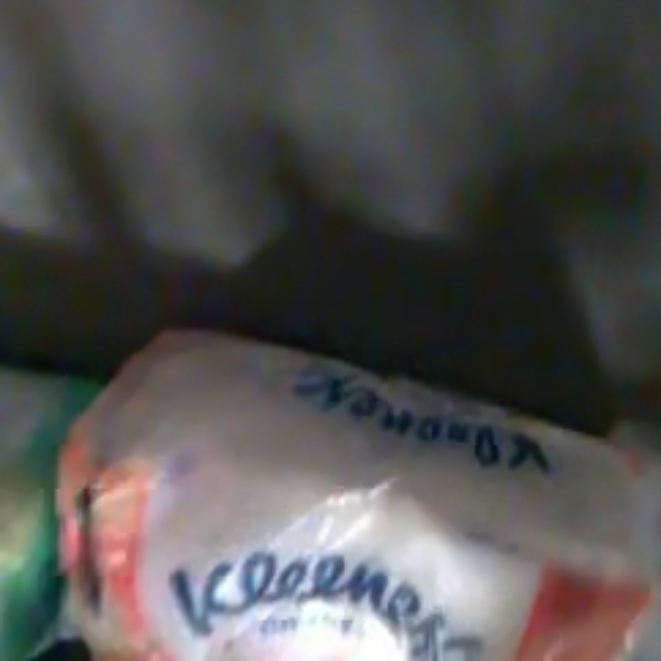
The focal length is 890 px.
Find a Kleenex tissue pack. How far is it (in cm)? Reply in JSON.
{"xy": [367, 629], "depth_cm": 7.7}
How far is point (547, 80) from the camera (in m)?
0.08
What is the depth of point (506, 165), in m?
0.08
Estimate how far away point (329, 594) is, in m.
0.08
